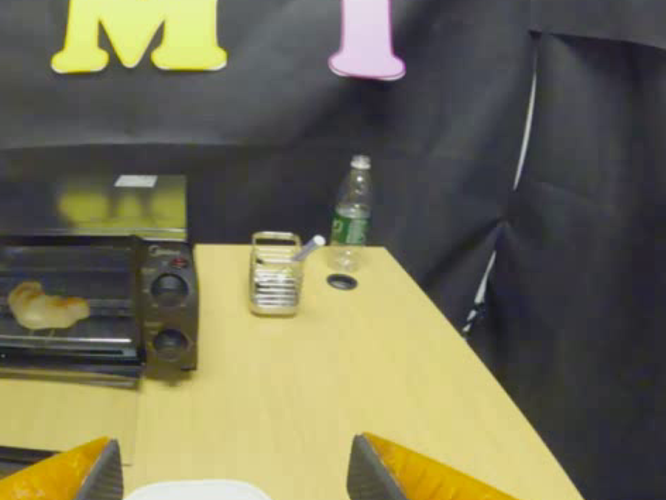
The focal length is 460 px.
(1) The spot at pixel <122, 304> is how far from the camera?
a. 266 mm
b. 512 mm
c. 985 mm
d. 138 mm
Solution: b.
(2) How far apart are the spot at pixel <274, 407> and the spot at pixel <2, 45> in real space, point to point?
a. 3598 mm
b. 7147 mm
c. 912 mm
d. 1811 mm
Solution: c.
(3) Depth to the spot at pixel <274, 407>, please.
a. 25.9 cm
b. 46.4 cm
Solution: b.
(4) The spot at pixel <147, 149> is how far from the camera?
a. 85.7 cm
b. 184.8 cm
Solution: a.
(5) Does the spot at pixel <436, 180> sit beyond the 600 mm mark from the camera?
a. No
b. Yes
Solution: b.
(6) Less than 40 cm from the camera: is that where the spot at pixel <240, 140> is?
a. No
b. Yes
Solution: a.
